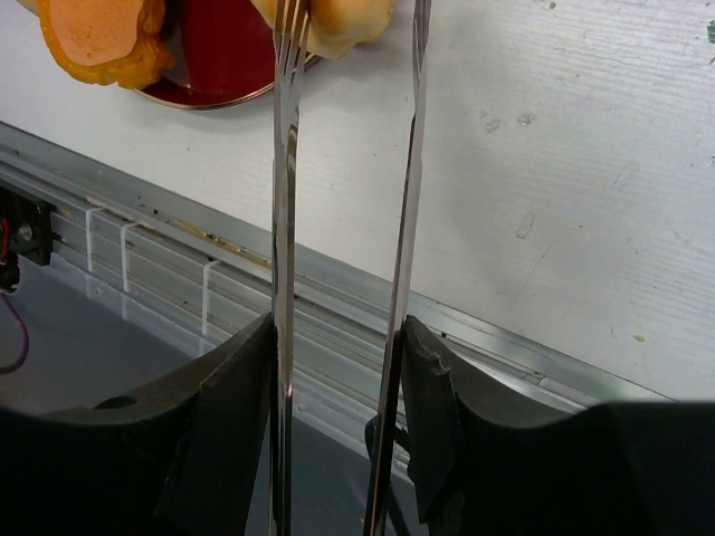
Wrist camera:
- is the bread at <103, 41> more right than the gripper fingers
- no
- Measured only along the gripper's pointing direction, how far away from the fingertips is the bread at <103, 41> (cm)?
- 18.5 centimeters or so.
